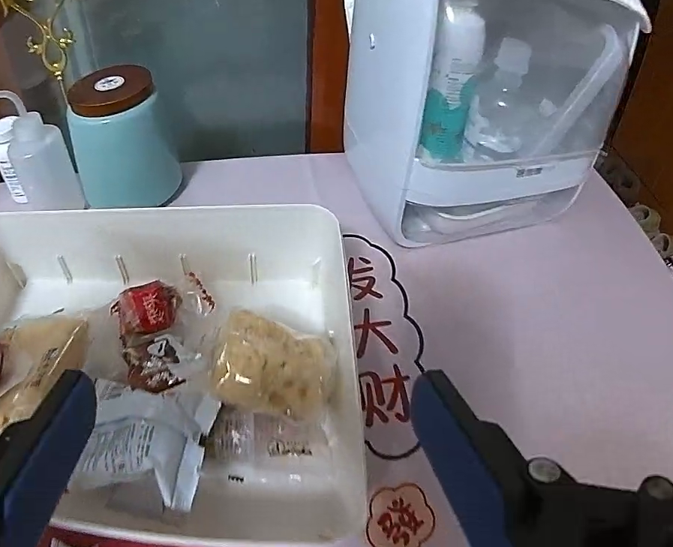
Please tell me the depth of the white appliance at <477, 71> as seen from the camera. Report lengths in millimetres. Answer: 345 mm
Which sits further from the lens, the spot at pixel <249, 147> or the teal canister at <124, 146>? Answer: the spot at pixel <249, 147>
For the squeeze bottle at <46, 157> and the brown packet at <158, 364>, which is farther from the camera? Answer: the squeeze bottle
Could you check which is nearer to the camera, the spot at pixel <347, 368> or the white printed sachet at <139, 443>? Answer: the white printed sachet at <139, 443>
Compute the depth of the spot at pixel <328, 401> in camera coordinates. Report lengths in millimetres. Answer: 283 mm
What depth would a depth sensor at the camera report for the red-wrapped candy at <147, 308>? Report lengths in millimetres. Answer: 341 mm
Would the pink table at <552, 334> be more than 900 mm from the camera in this shot? Yes or no? Answer: no
